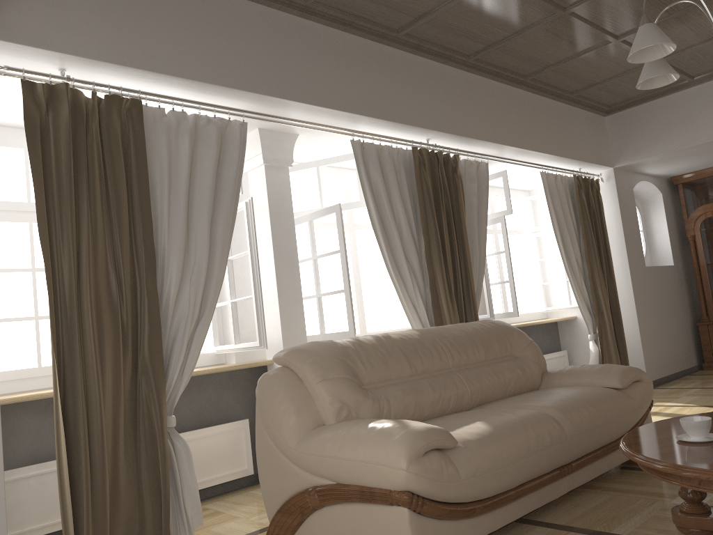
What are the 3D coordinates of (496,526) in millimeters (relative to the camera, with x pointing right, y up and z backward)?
(553, -1025, -2448)

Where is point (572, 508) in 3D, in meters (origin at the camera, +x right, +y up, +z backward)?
(1.00, -1.11, -2.86)

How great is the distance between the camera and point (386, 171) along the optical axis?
4377 mm

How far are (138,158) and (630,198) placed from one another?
542 centimetres

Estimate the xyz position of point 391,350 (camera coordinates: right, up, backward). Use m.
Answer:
(0.18, -0.42, -3.10)

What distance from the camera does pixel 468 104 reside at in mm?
4845

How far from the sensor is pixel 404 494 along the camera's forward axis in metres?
2.14

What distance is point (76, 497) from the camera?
2637mm

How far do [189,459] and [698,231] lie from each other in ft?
21.4

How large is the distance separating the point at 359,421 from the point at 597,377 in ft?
5.45

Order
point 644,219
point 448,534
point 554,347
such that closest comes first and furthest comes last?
point 448,534 → point 554,347 → point 644,219

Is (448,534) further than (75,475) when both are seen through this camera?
No

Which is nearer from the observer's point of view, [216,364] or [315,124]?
[315,124]

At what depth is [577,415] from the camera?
294cm

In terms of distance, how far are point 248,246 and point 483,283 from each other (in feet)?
7.70

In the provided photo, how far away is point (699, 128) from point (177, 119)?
4971 mm

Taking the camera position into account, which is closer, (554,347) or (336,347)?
(336,347)

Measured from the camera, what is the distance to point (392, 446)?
221 centimetres

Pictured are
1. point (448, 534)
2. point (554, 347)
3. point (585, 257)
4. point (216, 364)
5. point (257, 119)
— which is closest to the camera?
point (448, 534)

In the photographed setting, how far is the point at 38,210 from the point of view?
2672 millimetres

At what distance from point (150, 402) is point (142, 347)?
0.86 ft

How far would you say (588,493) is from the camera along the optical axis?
120 inches

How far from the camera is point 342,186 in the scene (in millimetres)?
5204
